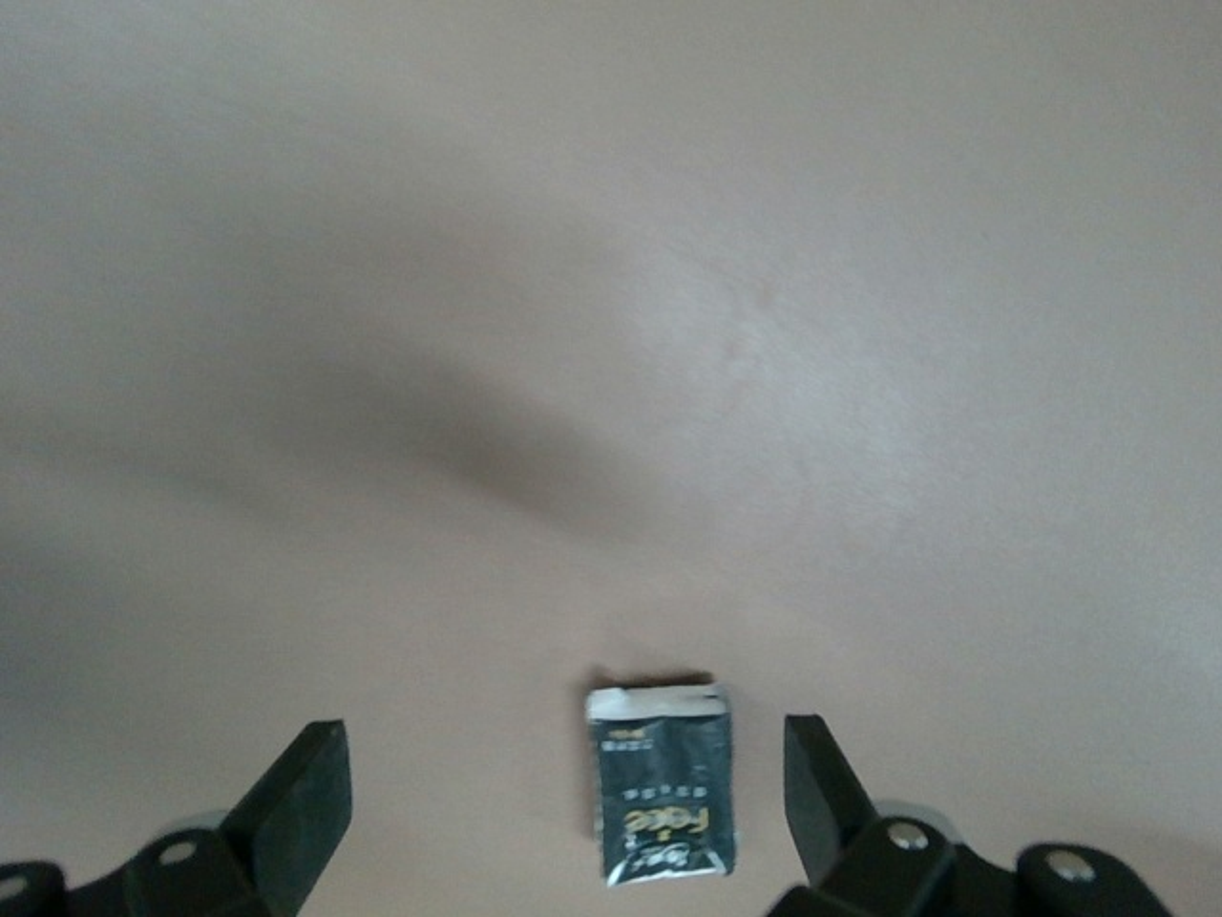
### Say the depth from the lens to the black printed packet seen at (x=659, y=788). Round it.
26 centimetres.

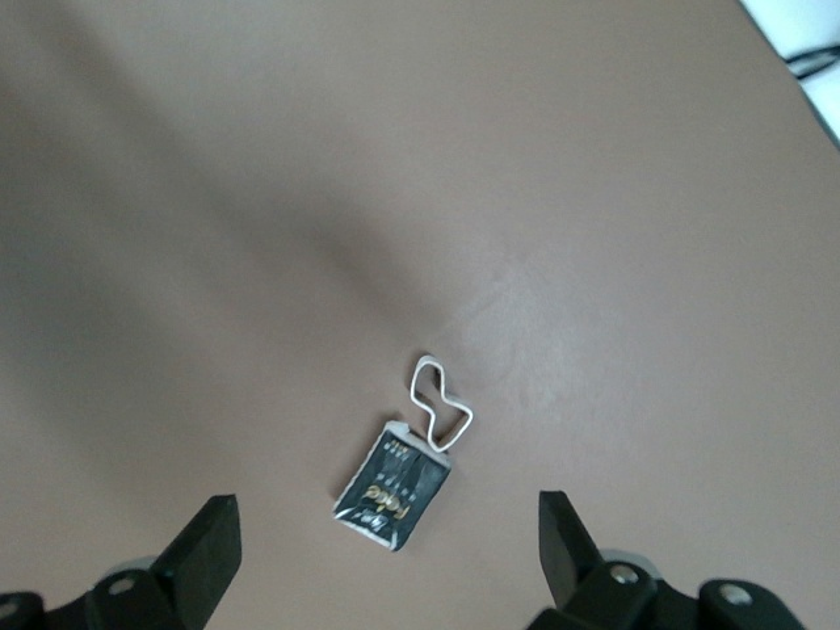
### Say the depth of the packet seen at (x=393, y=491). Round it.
33 centimetres.

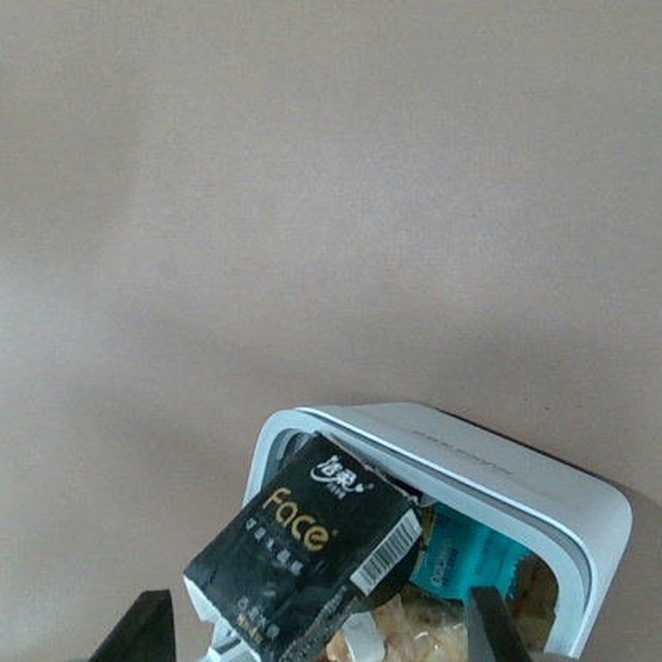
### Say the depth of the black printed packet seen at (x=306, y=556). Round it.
20 centimetres.

